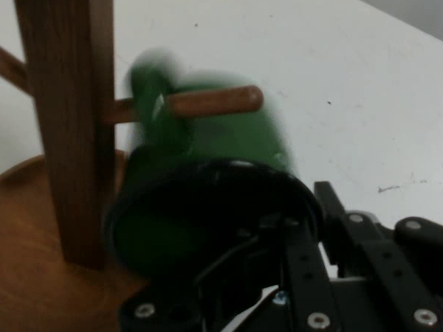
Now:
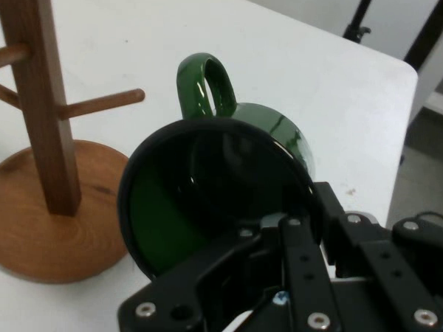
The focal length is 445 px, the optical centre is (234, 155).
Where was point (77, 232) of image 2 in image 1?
[102, 297]
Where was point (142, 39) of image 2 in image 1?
[216, 24]
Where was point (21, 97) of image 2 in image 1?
[31, 74]
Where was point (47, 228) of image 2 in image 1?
[58, 283]
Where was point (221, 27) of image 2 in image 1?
[317, 21]
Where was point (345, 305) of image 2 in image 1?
on the gripper
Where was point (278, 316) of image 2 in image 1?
on the gripper
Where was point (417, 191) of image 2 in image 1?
out of view
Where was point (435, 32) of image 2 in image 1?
out of view
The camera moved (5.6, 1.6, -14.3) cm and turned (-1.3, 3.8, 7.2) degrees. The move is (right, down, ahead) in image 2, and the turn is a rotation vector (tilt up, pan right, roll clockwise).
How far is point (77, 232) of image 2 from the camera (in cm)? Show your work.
Match in image 1: (102, 297)
Lens distortion: small
Without the rotation = (102, 297) rotated by (1.3, -3.8, -7.2) degrees = (89, 306)
Disparity in y = 306 − 232 = 74 px
Pixels from centre = 306 − 155 = 151 px
Depth = (focal length × move down − pixels from centre × move ahead) / disparity = (445 × 1.6 − 151 × (-14.3)) / 74 = (712 − (-2159.3)) / 74 = 2871.3 / 74 = 38.8 cm
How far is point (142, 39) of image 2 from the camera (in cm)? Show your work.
Match in image 1: (216, 24)
Lens distortion: small
Without the rotation = (216, 24) rotated by (1.3, -3.8, -7.2) degrees = (169, 17)
Disparity in x = 169 − 142 = 27 px
Pixels from centre = 169 − 234 = -65 px
Depth = (focal length × move right − pixels from centre × move ahead) / disparity = (445 × 5.6 − (-65) × (-14.3)) / 27 = (2492 − 929.5) / 27 = 1562.5 / 27 = 57.9 cm
